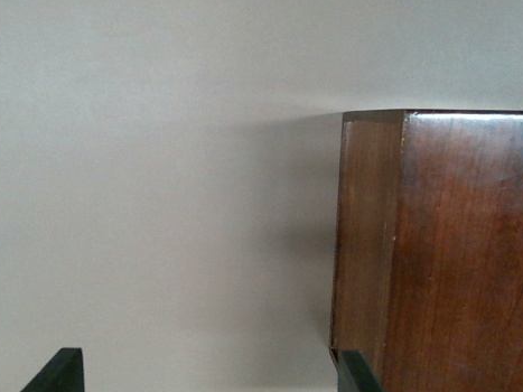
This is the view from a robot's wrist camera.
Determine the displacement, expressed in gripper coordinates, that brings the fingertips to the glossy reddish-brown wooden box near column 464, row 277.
22.0 cm right, then 2.2 cm down, then 23.4 cm forward.
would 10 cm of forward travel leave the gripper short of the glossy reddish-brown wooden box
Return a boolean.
True
